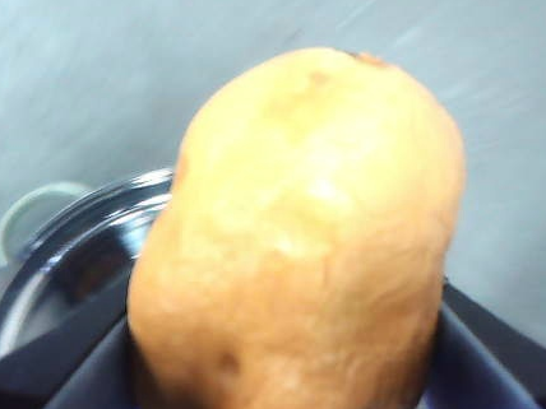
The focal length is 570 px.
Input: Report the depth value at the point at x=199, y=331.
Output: 100 mm
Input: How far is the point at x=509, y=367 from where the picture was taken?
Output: 103 mm
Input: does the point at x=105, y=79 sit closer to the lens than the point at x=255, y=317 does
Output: Nope
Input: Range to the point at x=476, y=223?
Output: 495 mm
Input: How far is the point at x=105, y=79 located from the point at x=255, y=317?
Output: 526 mm
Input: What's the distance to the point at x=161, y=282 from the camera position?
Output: 103 mm
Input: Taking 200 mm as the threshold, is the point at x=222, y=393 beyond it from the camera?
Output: Nope
